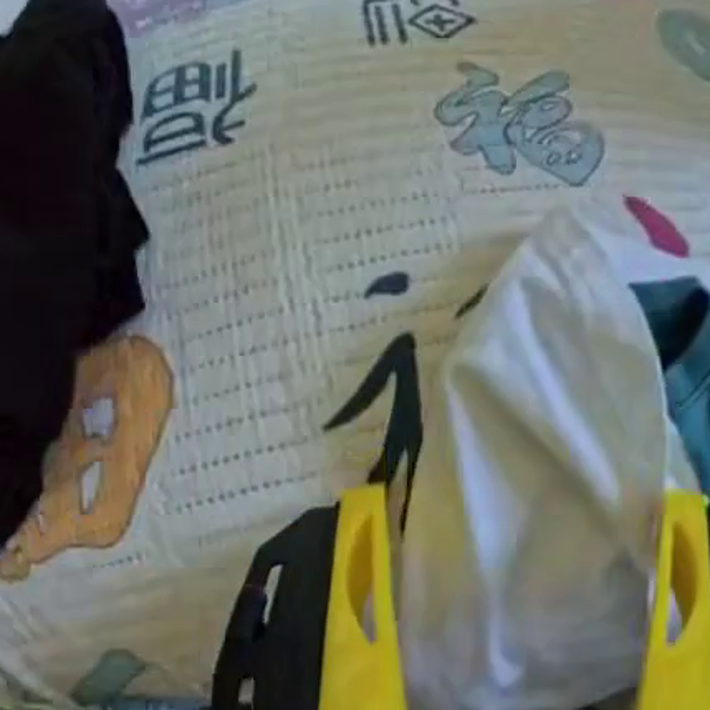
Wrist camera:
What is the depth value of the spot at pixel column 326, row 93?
~8.9 in
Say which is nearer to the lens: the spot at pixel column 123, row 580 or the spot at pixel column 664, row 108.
The spot at pixel column 123, row 580
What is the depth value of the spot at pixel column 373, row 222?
~8.0 in
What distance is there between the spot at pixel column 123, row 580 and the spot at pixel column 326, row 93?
~9.1 in
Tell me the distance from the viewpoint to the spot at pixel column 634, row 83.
~8.8 in
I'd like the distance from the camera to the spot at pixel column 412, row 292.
~7.6 in
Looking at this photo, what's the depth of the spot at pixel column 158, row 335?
~7.8 in
